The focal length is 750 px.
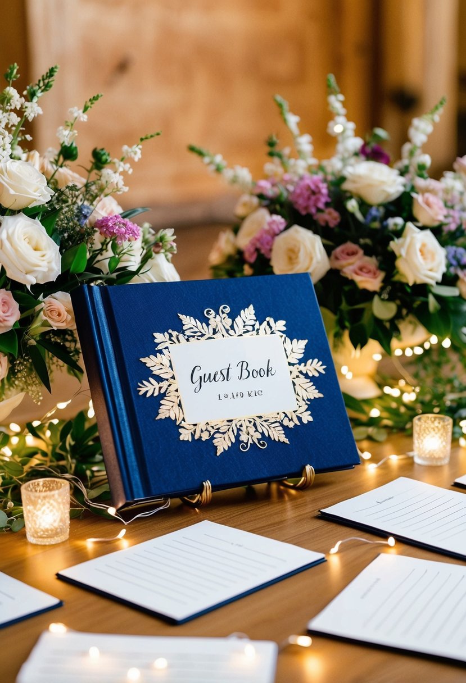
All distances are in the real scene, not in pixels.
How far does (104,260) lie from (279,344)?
29cm

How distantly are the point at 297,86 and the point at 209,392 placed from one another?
2.10 m

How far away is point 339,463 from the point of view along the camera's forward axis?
1.12 metres

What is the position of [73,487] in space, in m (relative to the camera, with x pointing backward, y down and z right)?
(-1.14, 0.22, -0.24)

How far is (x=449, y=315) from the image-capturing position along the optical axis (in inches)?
54.9

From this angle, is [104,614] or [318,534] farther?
[318,534]

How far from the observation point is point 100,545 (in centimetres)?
94

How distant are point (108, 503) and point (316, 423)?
1.07 ft

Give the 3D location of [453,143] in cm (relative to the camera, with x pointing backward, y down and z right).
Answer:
(-290, -76, 85)

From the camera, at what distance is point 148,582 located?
82cm

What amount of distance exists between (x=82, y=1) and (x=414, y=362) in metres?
1.41

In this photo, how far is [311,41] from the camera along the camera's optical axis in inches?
114

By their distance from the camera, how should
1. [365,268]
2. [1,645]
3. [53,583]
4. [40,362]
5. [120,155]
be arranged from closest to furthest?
[1,645], [53,583], [40,362], [365,268], [120,155]

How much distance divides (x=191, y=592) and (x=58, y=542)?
236 mm

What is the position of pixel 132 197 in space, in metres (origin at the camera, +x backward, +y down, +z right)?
(-2.31, -0.44, -0.31)

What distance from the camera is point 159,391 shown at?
102 centimetres

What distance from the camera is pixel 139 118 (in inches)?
93.4

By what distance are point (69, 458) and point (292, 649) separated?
571 mm

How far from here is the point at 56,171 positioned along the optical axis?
1152mm

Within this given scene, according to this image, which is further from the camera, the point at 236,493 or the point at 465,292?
the point at 465,292

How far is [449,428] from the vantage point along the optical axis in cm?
125

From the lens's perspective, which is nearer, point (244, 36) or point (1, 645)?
point (1, 645)

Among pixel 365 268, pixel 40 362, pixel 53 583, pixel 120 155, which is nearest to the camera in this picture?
pixel 53 583
